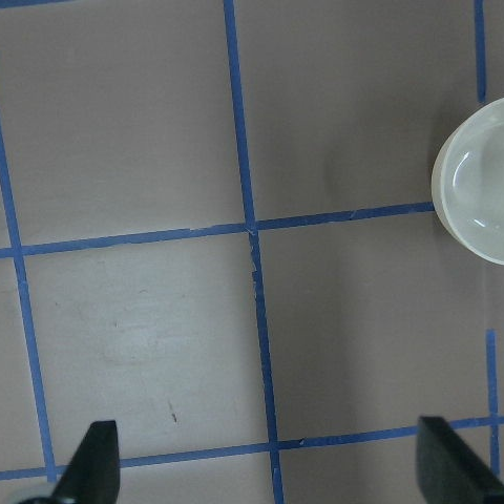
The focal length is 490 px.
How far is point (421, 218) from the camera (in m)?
0.50
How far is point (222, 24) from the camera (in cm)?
47.1
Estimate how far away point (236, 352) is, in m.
0.51
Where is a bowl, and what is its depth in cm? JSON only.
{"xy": [495, 177], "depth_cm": 49.2}
